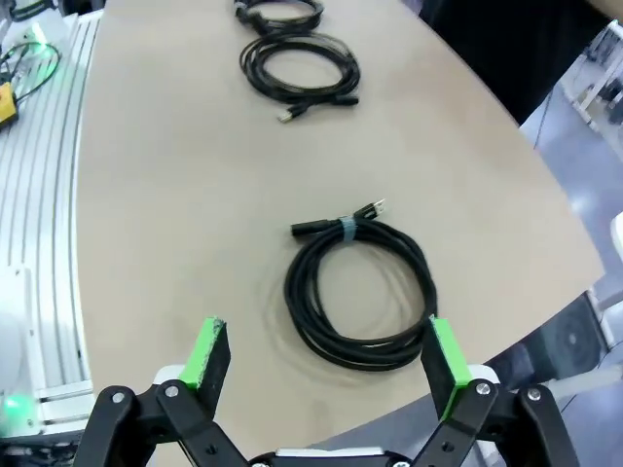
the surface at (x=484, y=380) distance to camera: 91mm
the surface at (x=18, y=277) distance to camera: 375mm
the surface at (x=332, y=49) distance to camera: 460mm
